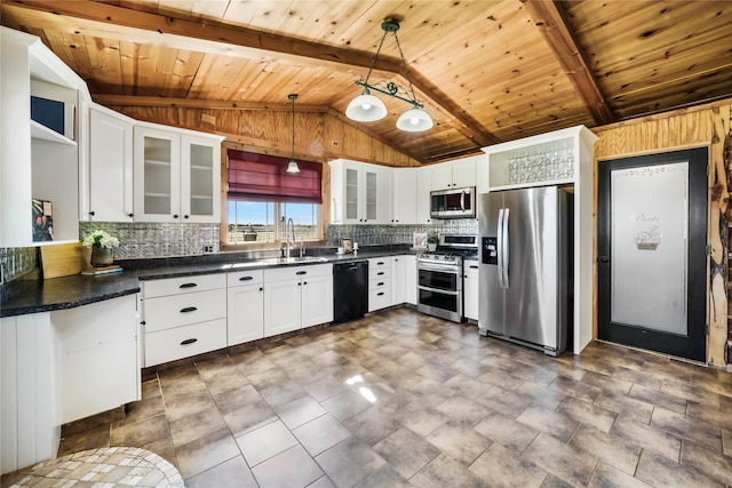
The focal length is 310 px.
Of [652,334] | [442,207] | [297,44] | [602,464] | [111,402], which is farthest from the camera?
[442,207]

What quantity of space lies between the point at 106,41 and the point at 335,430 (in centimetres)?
326

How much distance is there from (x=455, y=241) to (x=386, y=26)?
3.25 meters

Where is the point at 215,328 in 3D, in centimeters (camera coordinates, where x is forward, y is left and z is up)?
(308, 149, -84)

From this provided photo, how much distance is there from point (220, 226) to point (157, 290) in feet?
3.84

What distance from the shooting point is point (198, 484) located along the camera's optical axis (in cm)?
159

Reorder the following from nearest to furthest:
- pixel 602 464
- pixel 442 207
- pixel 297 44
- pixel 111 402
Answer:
pixel 602 464 < pixel 111 402 < pixel 297 44 < pixel 442 207

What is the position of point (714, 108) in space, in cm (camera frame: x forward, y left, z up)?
(288, -323, 126)

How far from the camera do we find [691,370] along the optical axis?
2857mm

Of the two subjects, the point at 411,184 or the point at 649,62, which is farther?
the point at 411,184

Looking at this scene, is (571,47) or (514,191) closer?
(571,47)

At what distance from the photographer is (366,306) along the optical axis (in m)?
4.44

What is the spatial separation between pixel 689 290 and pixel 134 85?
5767 mm

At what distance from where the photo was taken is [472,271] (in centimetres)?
411

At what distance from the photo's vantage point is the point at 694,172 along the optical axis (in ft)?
9.81

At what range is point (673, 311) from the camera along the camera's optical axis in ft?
10.3

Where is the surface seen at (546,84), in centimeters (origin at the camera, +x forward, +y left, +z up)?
(332, -193, 171)

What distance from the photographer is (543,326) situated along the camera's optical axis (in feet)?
10.7

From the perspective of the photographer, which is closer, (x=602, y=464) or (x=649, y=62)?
(x=602, y=464)

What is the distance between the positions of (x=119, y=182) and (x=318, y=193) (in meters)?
2.42

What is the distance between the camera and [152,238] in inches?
127

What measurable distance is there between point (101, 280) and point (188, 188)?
1246mm

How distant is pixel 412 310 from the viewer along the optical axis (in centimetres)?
485
